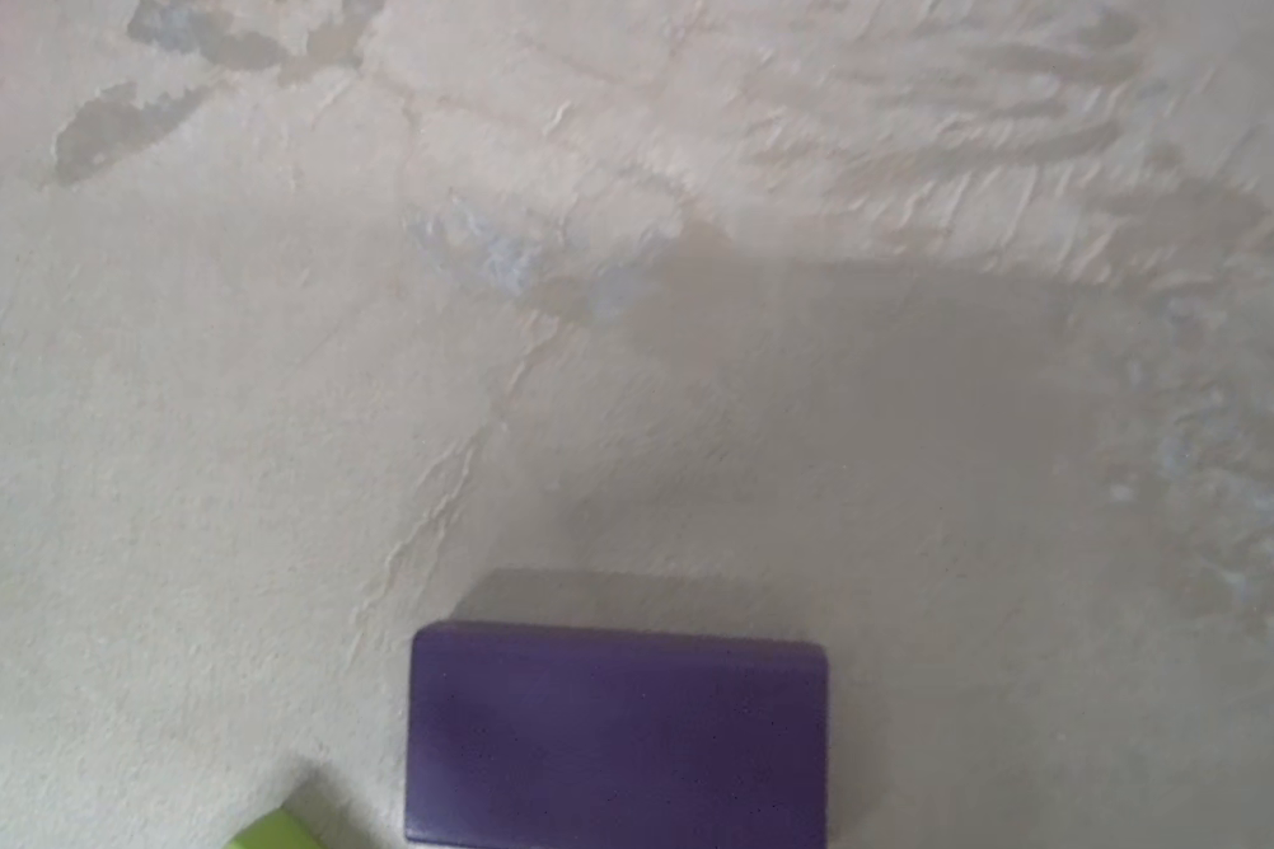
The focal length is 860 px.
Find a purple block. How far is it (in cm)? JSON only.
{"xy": [628, 749], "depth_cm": 12.2}
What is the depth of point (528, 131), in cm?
14.6
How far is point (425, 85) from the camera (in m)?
0.151
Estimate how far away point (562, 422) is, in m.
0.142
